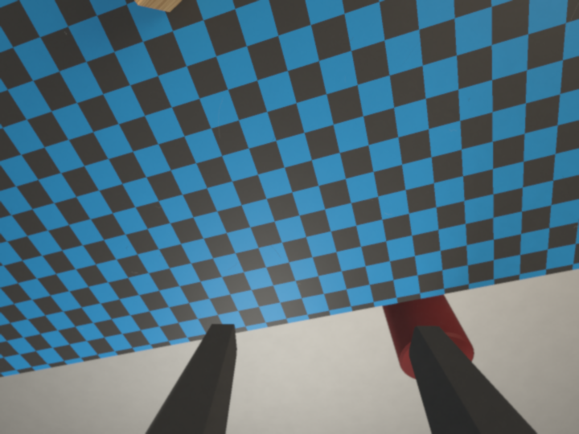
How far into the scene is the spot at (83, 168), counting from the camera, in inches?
About 12.8 inches
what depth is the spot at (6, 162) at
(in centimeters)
About 32.6 centimeters
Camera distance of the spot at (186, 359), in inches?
About 58.8 inches
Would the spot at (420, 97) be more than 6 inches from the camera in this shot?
Yes
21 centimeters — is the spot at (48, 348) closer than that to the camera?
No
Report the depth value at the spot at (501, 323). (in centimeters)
About 132.7 centimeters
